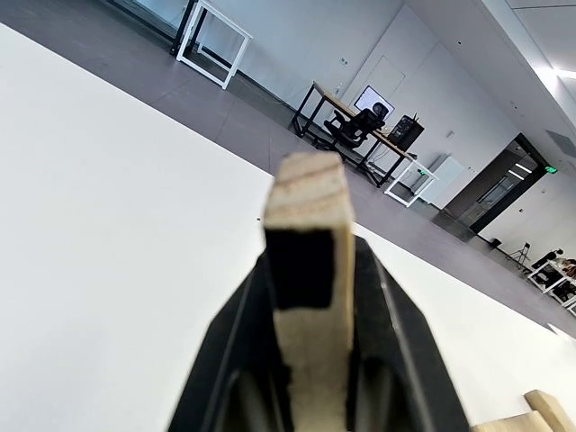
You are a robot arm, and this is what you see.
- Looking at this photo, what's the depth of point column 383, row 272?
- 0.068 m from the camera.
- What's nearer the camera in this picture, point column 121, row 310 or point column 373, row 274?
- Point column 373, row 274 is nearer the lens.
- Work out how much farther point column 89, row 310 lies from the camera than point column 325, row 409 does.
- Around 0.099 m, I think.
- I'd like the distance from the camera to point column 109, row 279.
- 0.186 m or so.
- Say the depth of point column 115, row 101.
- I'd say 0.363 m.
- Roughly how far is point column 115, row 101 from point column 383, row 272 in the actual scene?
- ~0.434 m
